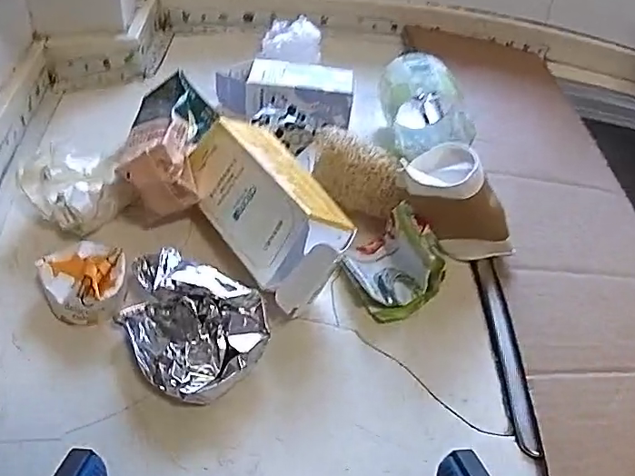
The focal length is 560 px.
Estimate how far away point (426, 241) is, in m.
0.320
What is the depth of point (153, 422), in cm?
28.5
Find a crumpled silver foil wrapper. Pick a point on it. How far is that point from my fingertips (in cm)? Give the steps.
Where the fingertips would meet: pixel (262, 460), depth ≈ 13.1 cm
Crumpled silver foil wrapper: pixel (193, 333), depth ≈ 28.5 cm
Forward = object depth - fingertip depth = 28.5 - 13.1 = 15.4 cm
Right of the fingertips ≈ -3.6 cm
Down from the fingertips ≈ -2.5 cm
Distance = √(forward² + right² + down²) = √(15.4² + (-3.6)² + (-2.5)²) = 16.0 cm
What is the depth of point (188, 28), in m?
0.530
